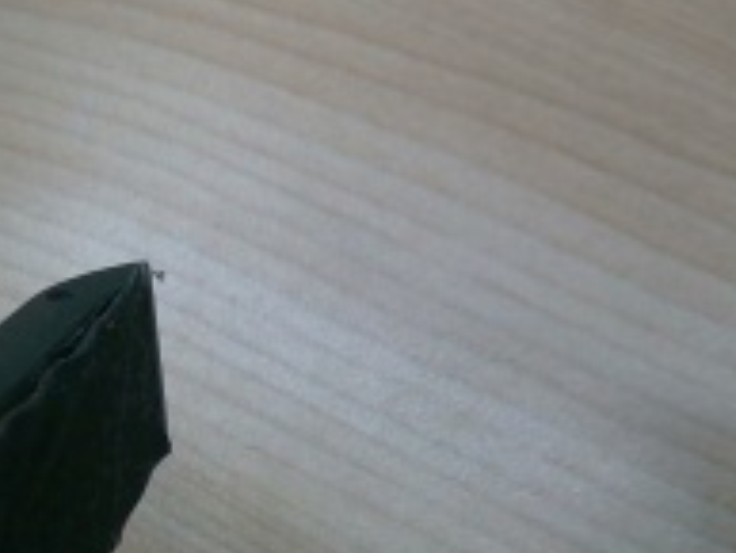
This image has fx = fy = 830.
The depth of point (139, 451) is 3.5 in.
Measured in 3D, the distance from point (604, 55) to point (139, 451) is 4.4 in.
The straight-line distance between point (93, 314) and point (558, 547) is 3.1 in.
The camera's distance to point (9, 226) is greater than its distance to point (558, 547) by 1.2 in.
